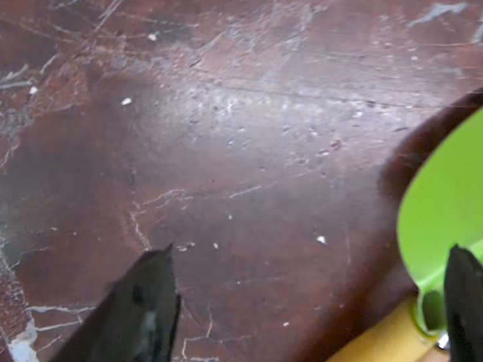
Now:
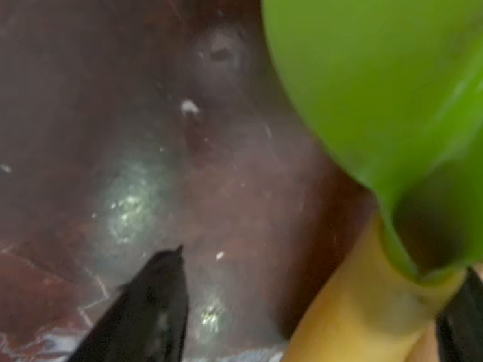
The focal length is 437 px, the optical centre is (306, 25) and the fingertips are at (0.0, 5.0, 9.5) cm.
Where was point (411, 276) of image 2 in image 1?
[421, 331]
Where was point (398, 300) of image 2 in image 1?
[411, 342]
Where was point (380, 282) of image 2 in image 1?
[404, 333]
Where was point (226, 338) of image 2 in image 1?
out of view
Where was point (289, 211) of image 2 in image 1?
[335, 305]
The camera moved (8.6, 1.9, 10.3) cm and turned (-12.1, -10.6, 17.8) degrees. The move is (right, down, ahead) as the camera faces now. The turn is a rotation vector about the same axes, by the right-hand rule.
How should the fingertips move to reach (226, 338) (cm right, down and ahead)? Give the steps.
Same point in image 1: out of view, so can't triangulate
Depth by eye ≈ 14.0 cm
Right of the camera ≈ -2.6 cm
Down from the camera ≈ 9.4 cm
From the fingertips = (right, down, depth) - fingertips = (-2.6, 9.4, 14.0) - (0.0, 5.0, 9.5) = (-2.6, 4.4, 4.5) cm
Would closing now pinch that exact spot? no
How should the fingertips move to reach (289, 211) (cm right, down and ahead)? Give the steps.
Same point in image 1: (335, 305)
Lens distortion: small
Without the rotation = (335, 305) rotated by (12.1, 10.6, -17.8) degrees = (477, 167)
Disparity in x = 477 - 289 = 188 px
Pixels from centre = 477 - 306 = 171 px
Depth = (focal length · move right - pixels from centre · move ahead) / disparity = (437 · 8.6 - 171 · 10.3) / 188 = (3758.2 - 1761.3) / 188 = 1996.9 / 188 = 10.6 cm
Right of the camera ≈ -0.4 cm
Down from the camera ≈ 4.2 cm
From the fingertips = (right, down, depth) - fingertips = (-0.4, 4.2, 10.6) - (0.0, 5.0, 9.5) = (-0.4, -0.8, 1.1) cm
Would closing now pinch that exact spot? maybe
